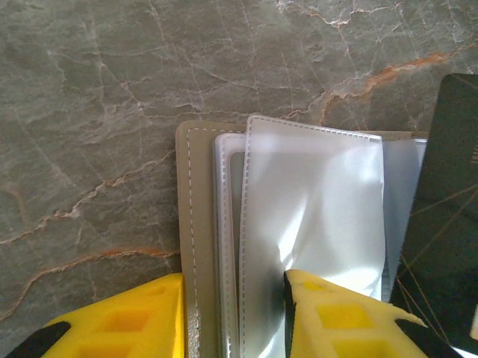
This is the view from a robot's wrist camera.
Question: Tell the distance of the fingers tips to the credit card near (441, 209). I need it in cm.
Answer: 6.8cm

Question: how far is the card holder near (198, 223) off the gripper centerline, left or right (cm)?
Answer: 1.3cm to the left

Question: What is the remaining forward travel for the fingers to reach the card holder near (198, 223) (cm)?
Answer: 0.8cm

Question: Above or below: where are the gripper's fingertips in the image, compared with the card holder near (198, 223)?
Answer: below

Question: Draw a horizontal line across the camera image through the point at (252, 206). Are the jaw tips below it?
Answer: yes

